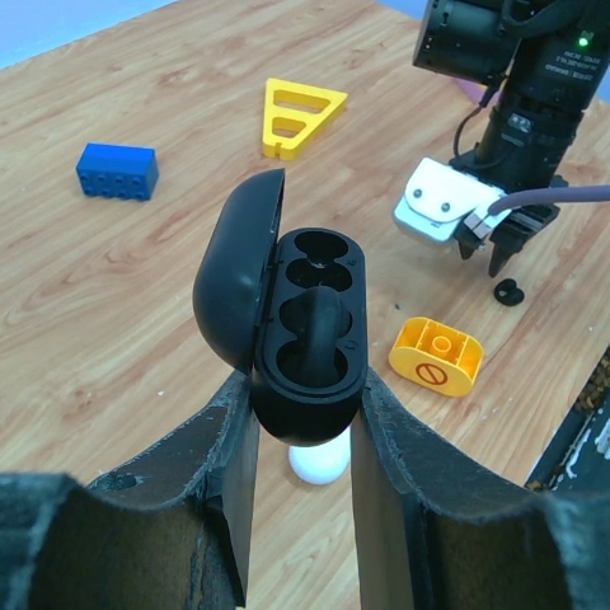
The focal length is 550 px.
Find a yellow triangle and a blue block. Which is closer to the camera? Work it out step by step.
Yellow triangle: pixel (292, 126), depth ≈ 59.6 cm
Blue block: pixel (117, 168), depth ≈ 49.7 cm
Comparison: 49.7 < 59.6
Closer: blue block
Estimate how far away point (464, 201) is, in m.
0.328
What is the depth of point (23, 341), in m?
0.417
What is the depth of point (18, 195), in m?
0.512
